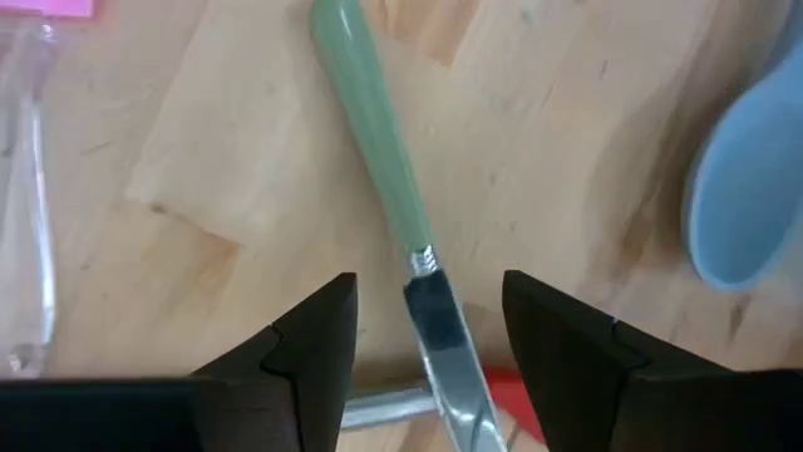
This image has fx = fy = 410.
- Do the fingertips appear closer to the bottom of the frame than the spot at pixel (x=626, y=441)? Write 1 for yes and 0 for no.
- 0.
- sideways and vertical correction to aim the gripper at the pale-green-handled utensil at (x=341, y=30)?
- Translate 3.1 cm left and 6.9 cm up.
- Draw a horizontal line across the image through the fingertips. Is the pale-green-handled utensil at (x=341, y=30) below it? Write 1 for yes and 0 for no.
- 0.
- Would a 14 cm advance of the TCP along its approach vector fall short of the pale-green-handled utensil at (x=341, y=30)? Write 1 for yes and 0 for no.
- 0
